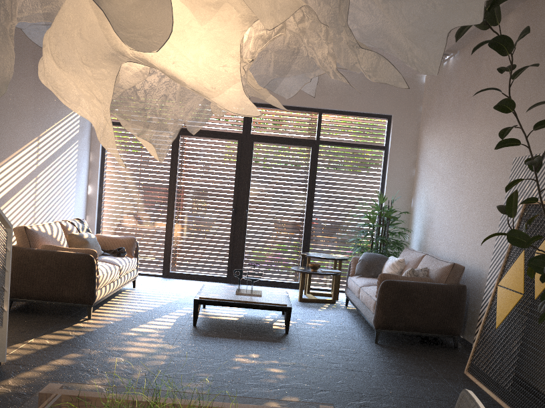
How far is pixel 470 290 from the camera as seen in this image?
6523 millimetres

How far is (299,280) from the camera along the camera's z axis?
9566 mm

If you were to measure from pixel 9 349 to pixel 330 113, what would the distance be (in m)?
6.29

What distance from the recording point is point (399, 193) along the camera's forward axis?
9.48 meters

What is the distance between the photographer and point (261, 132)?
378 inches

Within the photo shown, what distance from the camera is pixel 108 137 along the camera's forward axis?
1.04 meters

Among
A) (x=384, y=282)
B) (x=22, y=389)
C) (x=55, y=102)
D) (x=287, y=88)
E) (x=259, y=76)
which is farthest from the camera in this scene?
(x=55, y=102)

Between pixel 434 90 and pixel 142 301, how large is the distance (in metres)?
5.16

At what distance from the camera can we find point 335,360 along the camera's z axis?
5308mm

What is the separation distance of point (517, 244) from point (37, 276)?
15.0ft

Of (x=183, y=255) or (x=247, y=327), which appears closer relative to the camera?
(x=247, y=327)

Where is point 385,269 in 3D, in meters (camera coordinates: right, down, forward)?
(1.48, 0.86, 7.72)

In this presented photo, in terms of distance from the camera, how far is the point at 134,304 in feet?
23.2

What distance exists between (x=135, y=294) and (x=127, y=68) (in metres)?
6.87

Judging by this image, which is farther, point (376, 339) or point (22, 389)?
point (376, 339)

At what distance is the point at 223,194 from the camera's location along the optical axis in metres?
9.61

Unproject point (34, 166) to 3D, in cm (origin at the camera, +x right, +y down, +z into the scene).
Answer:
(-285, -45, 713)

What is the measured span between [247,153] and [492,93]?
13.5 ft

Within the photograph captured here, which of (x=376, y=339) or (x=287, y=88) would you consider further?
(x=376, y=339)

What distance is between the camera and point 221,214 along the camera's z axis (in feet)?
31.5

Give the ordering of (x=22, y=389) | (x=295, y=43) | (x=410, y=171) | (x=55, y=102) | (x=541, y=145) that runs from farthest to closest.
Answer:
(x=410, y=171), (x=55, y=102), (x=541, y=145), (x=22, y=389), (x=295, y=43)

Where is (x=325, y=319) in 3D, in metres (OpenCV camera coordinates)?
(0.66, 1.42, 7.21)

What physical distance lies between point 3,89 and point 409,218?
29.1ft
